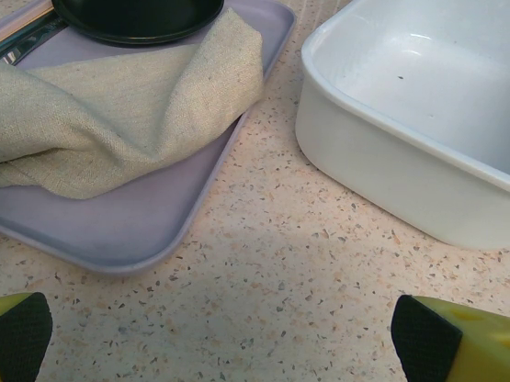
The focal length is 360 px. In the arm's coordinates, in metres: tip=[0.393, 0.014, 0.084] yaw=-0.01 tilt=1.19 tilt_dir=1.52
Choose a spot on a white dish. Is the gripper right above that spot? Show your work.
White dish: pixel (418, 119)
Going straight down, the gripper lands at: (205, 379)
Error right in the picture ≈ 0.153 m
Error up in the picture ≈ 0.177 m
Picture right, in the arm's axes = (cos(yaw), sin(yaw)) = (cos(-0.01), sin(-0.01)) = (1.000, -0.010)
Picture up, in the arm's axes = (-sin(yaw), cos(yaw)) = (0.010, 1.000)
Move = error right × picture right + error up × picture up = 0.153 × (1.000, -0.010) + 0.177 × (0.010, 1.000) = (0.155, 0.175) m
Target = tip + move = (0.393, 0.014) + (0.155, 0.175) = (0.548, 0.189) m
Distance to move = √(0.155² + 0.175²) = 0.234 m
Lined up (within 0.02 m)? 0.234 ≥ 0.02, so no
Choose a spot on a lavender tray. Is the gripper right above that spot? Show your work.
Lavender tray: pixel (133, 230)
Going straight down, the gripper lands at: (205, 379)
Error right in the picture ≈ -0.040 m
Error up in the picture ≈ 0.067 m
Picture right, in the arm's axes = (cos(yaw), sin(yaw)) = (cos(-0.01), sin(-0.01)) = (1.000, -0.010)
Picture up, in the arm's axes = (-sin(yaw), cos(yaw)) = (0.010, 1.000)
Move = error right × picture right + error up × picture up = -0.040 × (1.000, -0.010) + 0.067 × (0.010, 1.000) = (-0.039, 0.067) m
Target = tip + move = (0.393, 0.014) + (-0.039, 0.067) = (0.354, 0.081) m
Distance to move = √((-0.039)² + 0.067²) = 0.078 m
Lined up (within 0.02 m)? 0.078 ≥ 0.02, so no
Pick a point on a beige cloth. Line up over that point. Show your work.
Beige cloth: pixel (105, 109)
Going straight down, the gripper lands at: (205, 379)
Error right in the picture ≈ -0.073 m
Error up in the picture ≈ 0.156 m
Picture right, in the arm's axes = (cos(yaw), sin(yaw)) = (cos(-0.01), sin(-0.01)) = (1.000, -0.010)
Picture up, in the arm's axes = (-sin(yaw), cos(yaw)) = (0.010, 1.000)
Move = error right × picture right + error up × picture up = -0.073 × (1.000, -0.010) + 0.156 × (0.010, 1.000) = (-0.071, 0.157) m
Target = tip + move = (0.393, 0.014) + (-0.071, 0.157) = (0.322, 0.171) m
Distance to move = √((-0.071)² + 0.157²) = 0.172 m
Lined up to begin with (within 0.02 m)? 0.172 ≥ 0.02, so no
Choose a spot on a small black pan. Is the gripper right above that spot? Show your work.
Small black pan: pixel (139, 2)
Going straight down, the gripper lands at: (205, 379)
Error right in the picture ≈ -0.076 m
Error up in the picture ≈ 0.322 m
Picture right, in the arm's axes = (cos(yaw), sin(yaw)) = (cos(-0.01), sin(-0.01)) = (1.000, -0.010)
Picture up, in the arm's axes = (-sin(yaw), cos(yaw)) = (0.010, 1.000)
Move = error right × picture right + error up × picture up = -0.076 × (1.000, -0.010) + 0.322 × (0.010, 1.000) = (-0.073, 0.323) m
Target = tip + move = (0.393, 0.014) + (-0.073, 0.323) = (0.320, 0.337) m
Distance to move = √((-0.073)² + 0.323²) = 0.331 m
Lined up (within 0.02 m)? 0.331 ≥ 0.02, so no
